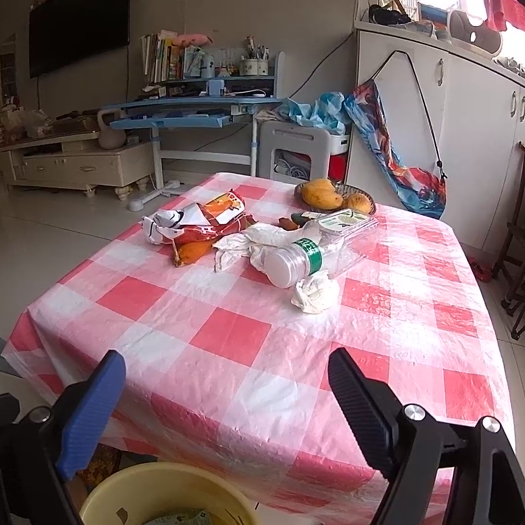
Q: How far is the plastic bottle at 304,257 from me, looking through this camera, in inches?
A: 11.0 inches
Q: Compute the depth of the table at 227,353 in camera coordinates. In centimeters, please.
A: 23.6 centimeters
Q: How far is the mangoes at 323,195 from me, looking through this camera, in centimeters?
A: 45.1 centimeters
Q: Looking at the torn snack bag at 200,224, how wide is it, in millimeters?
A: 44 millimeters
